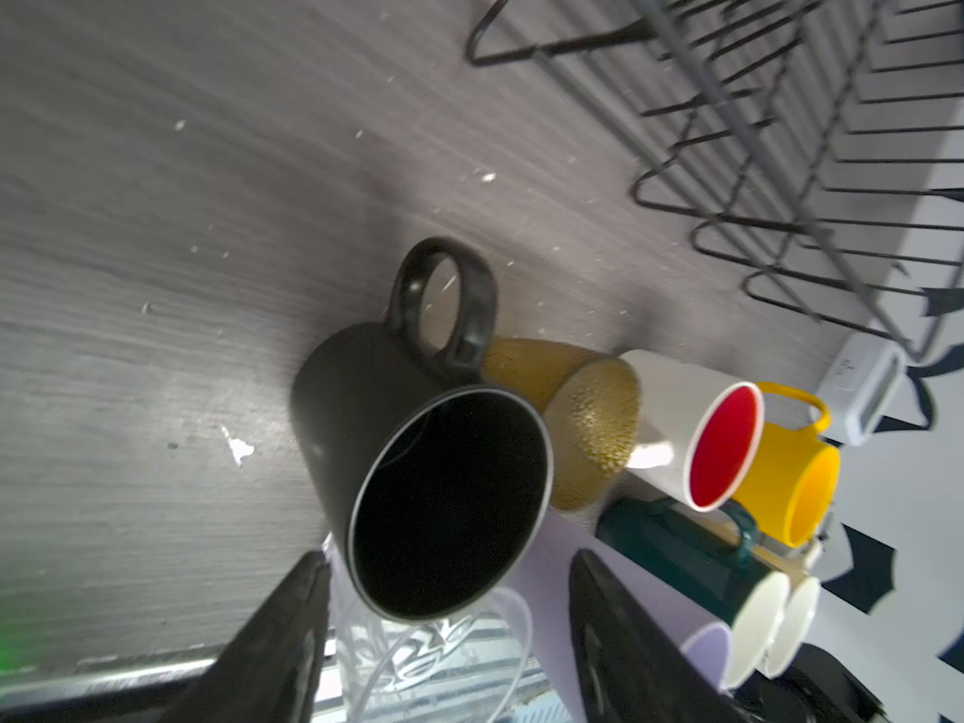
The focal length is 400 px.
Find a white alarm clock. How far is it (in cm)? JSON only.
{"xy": [866, 370], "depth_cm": 52.0}
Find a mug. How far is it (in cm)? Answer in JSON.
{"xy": [734, 585], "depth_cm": 26.4}
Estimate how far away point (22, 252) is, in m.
0.136
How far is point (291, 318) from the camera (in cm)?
18.5
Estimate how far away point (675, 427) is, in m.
0.244
